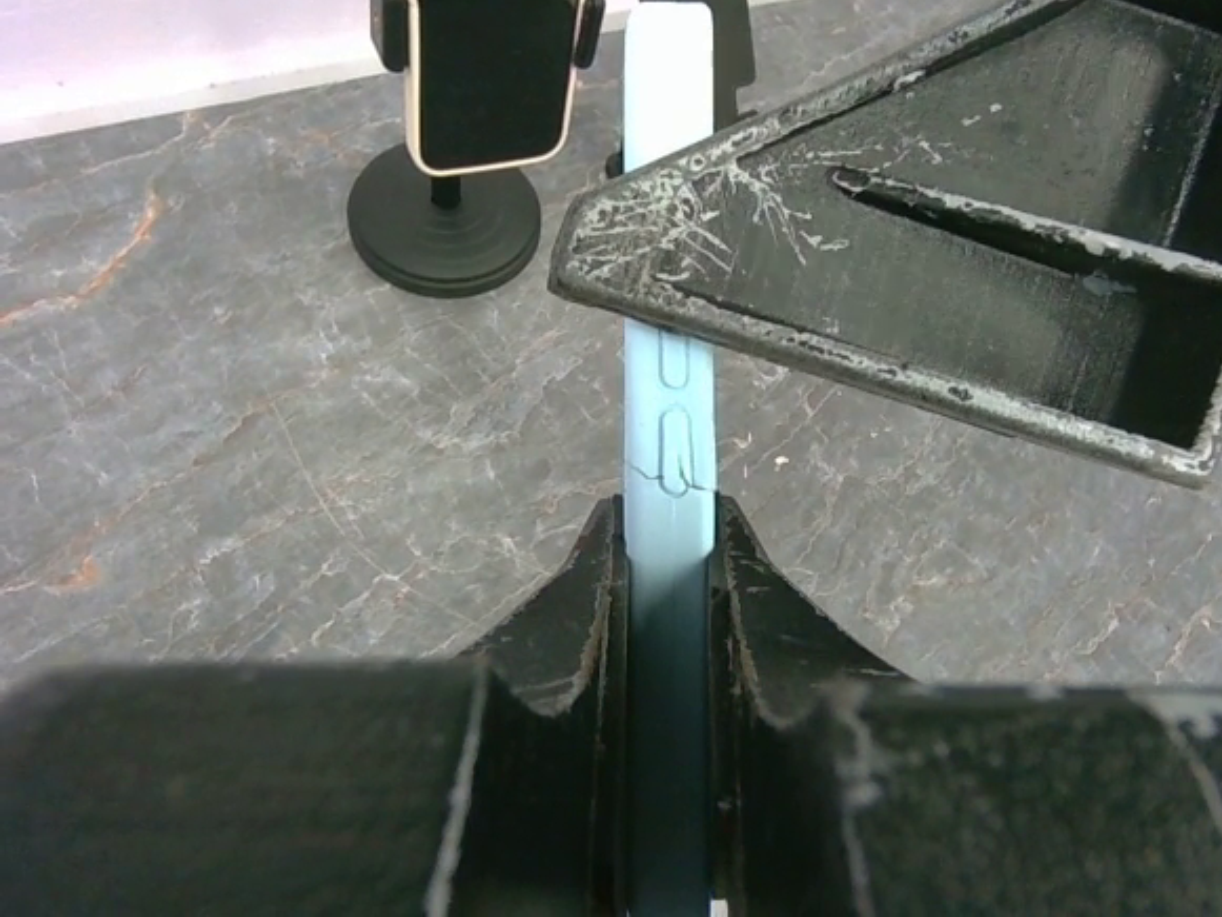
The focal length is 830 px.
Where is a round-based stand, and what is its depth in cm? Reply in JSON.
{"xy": [455, 234], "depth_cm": 47.7}
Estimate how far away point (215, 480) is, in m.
0.405
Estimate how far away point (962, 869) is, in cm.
3.0
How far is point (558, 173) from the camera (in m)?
0.537
